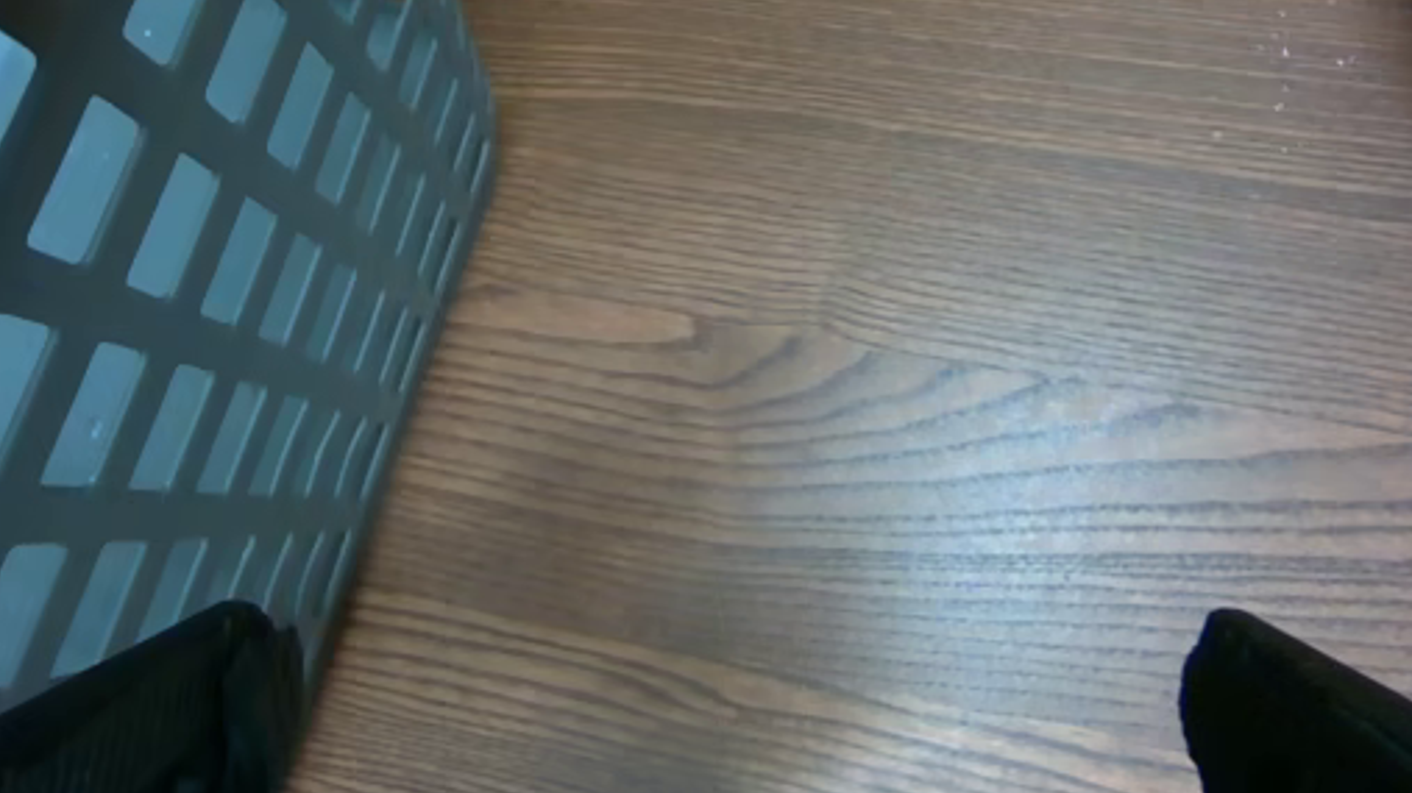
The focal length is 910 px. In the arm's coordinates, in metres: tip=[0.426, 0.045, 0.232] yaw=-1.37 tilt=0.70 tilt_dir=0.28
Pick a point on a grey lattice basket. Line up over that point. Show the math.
Grey lattice basket: at (160, 112)
Spot straight below the gripper: (753, 592)
Offset right in the image ≈ -0.104 m
Offset up in the image ≈ 0.089 m
Image right, in the arm's axes = (cos(yaw), sin(yaw)) = (cos(-1.37), sin(-1.37)) = (0.199, -0.980)
Image up, in the arm's axes = (-sin(yaw), cos(yaw)) = (0.980, 0.199)
Move = offset right × image right + offset up × image up = -0.104 × (0.199, -0.980) + 0.089 × (0.980, 0.199) = (0.067, 0.120) m
New position = tip + move = (0.426, 0.045) + (0.067, 0.120) = (0.493, 0.165) m
Length of the move = √(0.067² + 0.120²) = 0.137 m
Lined up to begin with (within 0.02 m)? 0.137 ≥ 0.02, so no
